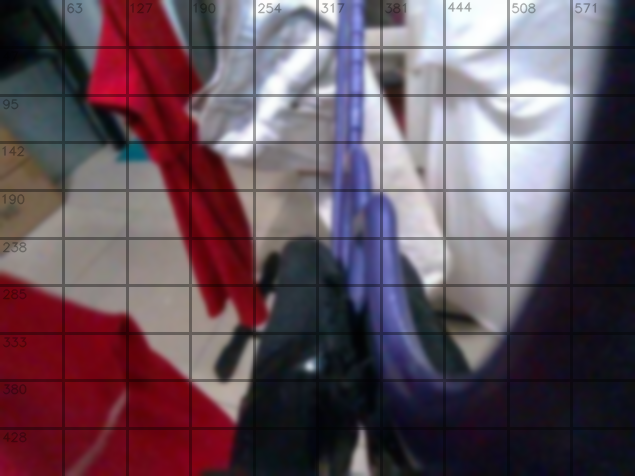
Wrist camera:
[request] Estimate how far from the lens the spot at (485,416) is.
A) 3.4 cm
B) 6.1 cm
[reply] B) 6.1 cm
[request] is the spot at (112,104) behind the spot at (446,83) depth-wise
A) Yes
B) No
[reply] B) No
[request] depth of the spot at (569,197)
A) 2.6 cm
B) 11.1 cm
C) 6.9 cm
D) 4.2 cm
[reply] C) 6.9 cm
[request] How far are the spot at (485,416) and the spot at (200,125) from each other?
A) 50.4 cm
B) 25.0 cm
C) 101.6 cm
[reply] A) 50.4 cm
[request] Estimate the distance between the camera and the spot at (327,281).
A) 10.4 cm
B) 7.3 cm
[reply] B) 7.3 cm
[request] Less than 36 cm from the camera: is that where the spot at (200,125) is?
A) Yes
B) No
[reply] B) No
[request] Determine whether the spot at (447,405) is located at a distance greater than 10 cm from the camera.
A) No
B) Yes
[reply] A) No
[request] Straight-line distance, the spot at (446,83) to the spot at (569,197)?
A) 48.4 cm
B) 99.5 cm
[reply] A) 48.4 cm
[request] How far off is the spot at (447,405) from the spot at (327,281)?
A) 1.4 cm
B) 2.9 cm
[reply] B) 2.9 cm
